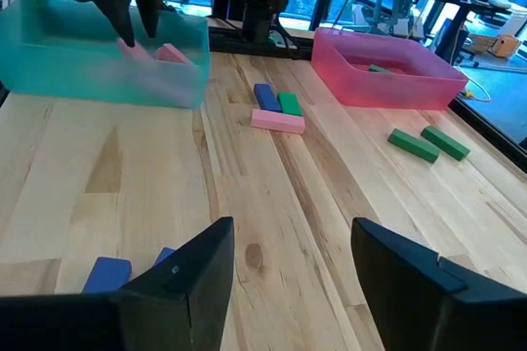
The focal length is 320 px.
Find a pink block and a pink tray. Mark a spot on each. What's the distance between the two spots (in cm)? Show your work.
Pink block: at (267, 120), depth ≈ 43.3 cm
Pink tray: at (424, 83), depth ≈ 54.6 cm
Offset across the image ≈ 28.1 cm
Depth offset = 54.6 - 43.3 = 11.3 cm
Distance = sqrt(offset across the image^2 + depth offset^2) = sqrt(28.1^2 + 11.3^2) = 30.3 cm
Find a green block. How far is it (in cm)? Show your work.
Location: (419, 147)
Edges: (390, 134), (437, 156)
Apparent span = sqrt((437 - 390)^2 + (156 - 134)^2) = 52 px
True span ≈ 7.2 cm
Depth = focal length * true span / apparent span = 320 * 7.2 / 52 = 44.3 cm
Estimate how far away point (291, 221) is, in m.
0.326
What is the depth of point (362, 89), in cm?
52.3
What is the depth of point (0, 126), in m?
0.338
